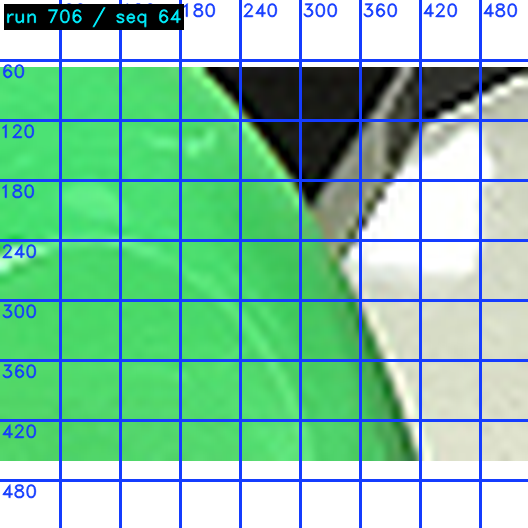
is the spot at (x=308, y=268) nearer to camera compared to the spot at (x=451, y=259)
Yes
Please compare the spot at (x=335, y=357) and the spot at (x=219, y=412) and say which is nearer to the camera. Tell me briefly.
The spot at (x=335, y=357), by the look of it.
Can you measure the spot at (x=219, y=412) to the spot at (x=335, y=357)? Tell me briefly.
Close to 2.0 inches.
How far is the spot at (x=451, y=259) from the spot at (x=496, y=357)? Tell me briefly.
Somewhere around 3.8 inches.
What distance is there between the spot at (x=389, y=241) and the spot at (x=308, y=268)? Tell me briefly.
Roughly 24.8 inches.
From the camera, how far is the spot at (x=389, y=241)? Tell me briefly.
29.2 inches.
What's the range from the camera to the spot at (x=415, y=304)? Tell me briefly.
Somewhere near 29.4 inches.
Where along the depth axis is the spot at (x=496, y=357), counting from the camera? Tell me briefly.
Maybe 29.0 inches.
